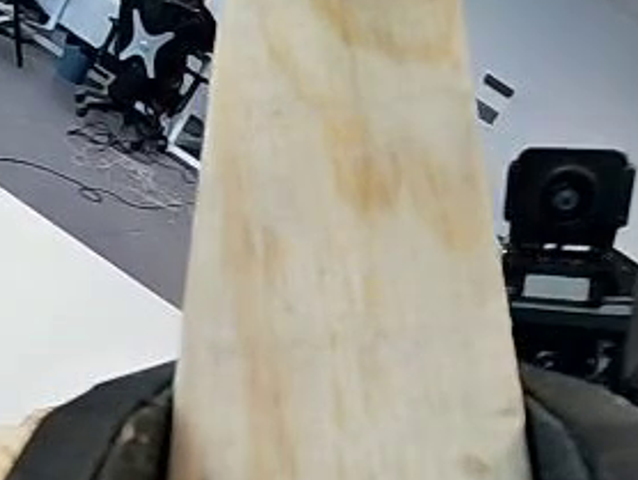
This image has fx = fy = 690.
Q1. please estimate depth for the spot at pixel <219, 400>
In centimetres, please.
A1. 7.7 cm, roughly.

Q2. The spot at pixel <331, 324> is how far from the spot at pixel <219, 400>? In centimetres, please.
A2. About 1.6 cm, straight-line.

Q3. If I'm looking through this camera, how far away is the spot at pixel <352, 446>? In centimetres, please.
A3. Somewhere near 7.3 cm.

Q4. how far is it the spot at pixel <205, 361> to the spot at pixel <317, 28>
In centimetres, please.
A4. Approximately 5.0 cm.

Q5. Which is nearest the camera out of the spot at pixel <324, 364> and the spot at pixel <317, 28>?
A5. That's the spot at pixel <324, 364>.

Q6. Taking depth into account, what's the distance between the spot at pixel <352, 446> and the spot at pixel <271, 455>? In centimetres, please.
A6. Roughly 0.9 cm.

